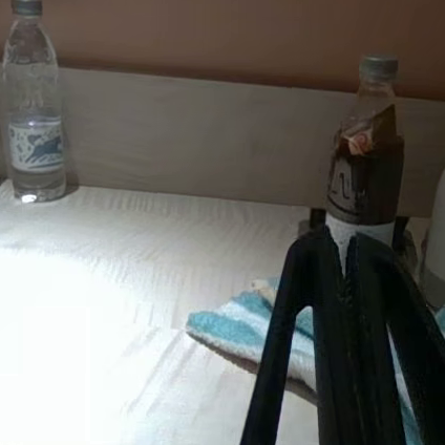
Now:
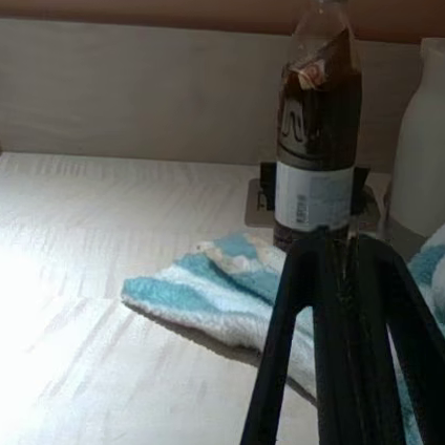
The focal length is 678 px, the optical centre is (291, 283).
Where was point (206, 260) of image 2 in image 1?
[260, 298]
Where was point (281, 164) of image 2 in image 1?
[330, 214]
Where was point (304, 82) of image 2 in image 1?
[353, 148]
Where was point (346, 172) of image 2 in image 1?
[388, 225]
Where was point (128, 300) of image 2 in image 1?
[192, 332]
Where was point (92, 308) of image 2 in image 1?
[161, 336]
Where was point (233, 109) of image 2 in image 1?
[288, 156]
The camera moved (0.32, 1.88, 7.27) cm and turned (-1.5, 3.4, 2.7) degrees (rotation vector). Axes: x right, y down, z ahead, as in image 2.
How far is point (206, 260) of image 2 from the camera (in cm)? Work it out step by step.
Same point in image 1: (260, 298)
Lens distortion: small
With the camera's turn undone = (260, 298) rotated by (1.5, -3.4, -2.7) degrees = (220, 283)
Shift in y = 283 − 260 = 23 px
Pixels from centre = 283 − 283 = 0 px
Depth = (focal length × move down − pixels from centre × move ahead) / shift = (678 × 1.88 − 0 × 7.27) / 23 = (1274.64 − 0) / 23 = 1274.64 / 23 = 55.4 cm
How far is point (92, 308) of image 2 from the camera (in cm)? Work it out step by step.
Same point in image 1: (161, 336)
Lens distortion: small
With the camera's turn undone = (161, 336) rotated by (1.5, -3.4, -2.7) degrees = (121, 326)
Shift in x = 121 − 92 = 29 px
Pixels from centre = 121 − 291 = -170 px
Depth = (focal length × move right − pixels from centre × move ahead) / shift = (678 × 0.32 − (-170) × 7.27) / 29 = (216.96 − (-1235.9)) / 29 = 1452.86 / 29 = 50.1 cm
